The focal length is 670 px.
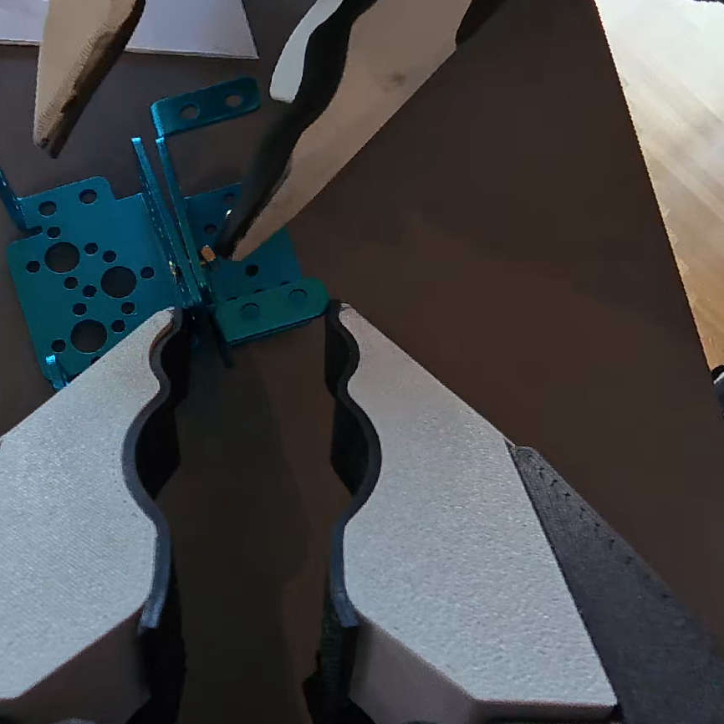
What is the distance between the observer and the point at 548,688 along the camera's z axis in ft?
0.220

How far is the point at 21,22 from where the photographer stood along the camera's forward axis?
6.93 inches

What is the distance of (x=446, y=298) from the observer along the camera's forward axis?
20.3 centimetres

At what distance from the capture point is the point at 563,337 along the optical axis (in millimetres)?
216

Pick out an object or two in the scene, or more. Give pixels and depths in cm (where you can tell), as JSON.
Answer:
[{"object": "small brass screw", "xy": [209, 256]}, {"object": "blue metal bracket", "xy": [146, 267], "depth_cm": 15.8}]

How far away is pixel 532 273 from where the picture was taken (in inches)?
8.75

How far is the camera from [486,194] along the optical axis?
22.8 centimetres

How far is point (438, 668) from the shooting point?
0.067 m
